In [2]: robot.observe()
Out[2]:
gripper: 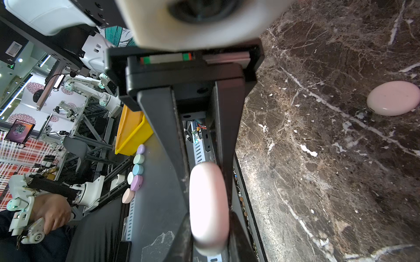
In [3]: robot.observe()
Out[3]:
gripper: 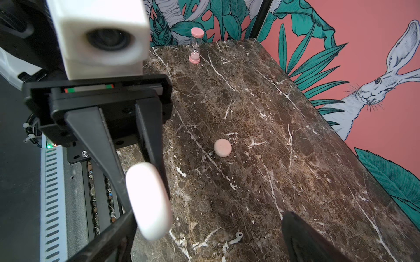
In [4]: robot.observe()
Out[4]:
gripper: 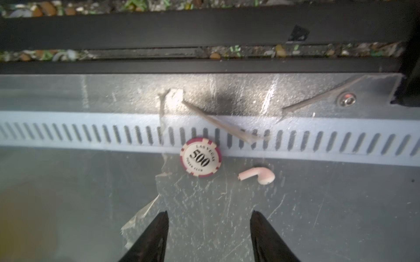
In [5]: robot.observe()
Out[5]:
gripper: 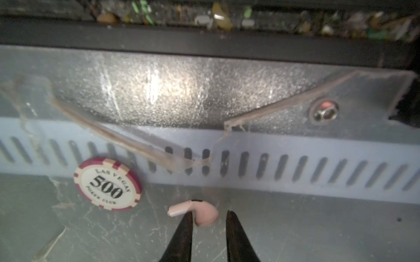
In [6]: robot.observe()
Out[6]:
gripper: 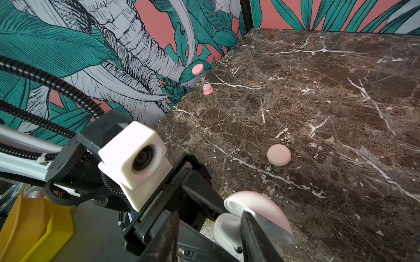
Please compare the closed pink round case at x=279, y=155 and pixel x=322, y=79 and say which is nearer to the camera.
closed pink round case at x=279, y=155
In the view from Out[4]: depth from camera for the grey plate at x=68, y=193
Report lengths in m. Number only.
0.188
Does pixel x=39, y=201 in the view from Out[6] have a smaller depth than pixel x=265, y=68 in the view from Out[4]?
Nope
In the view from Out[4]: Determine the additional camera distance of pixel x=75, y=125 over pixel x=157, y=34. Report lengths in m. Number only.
0.036
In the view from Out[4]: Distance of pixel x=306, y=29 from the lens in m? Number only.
0.102
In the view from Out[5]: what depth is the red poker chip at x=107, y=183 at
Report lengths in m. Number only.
0.090
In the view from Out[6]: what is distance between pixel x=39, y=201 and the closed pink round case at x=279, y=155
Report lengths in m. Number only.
0.743
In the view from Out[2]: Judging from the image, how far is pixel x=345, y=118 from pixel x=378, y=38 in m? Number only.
0.149
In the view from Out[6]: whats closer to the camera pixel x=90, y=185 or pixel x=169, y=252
pixel x=169, y=252
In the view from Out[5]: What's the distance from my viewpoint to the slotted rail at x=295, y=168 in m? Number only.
0.084
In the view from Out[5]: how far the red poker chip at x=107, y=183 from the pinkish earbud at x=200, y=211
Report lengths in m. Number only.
0.060
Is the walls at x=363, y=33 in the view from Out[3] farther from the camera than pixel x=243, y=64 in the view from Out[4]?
Yep
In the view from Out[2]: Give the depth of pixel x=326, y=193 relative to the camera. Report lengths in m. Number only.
0.235
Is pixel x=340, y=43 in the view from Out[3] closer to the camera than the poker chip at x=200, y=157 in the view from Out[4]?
Nope
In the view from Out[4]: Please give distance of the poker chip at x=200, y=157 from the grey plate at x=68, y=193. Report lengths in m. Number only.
0.185
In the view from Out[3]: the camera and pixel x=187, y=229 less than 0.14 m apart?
Nope
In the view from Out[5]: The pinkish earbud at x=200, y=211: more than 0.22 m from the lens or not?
Nope
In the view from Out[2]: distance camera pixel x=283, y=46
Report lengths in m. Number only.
0.385
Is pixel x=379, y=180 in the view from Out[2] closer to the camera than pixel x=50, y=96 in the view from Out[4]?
Nope
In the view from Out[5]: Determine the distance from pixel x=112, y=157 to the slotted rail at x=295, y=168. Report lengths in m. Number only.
0.107
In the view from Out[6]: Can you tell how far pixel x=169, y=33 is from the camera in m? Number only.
0.541
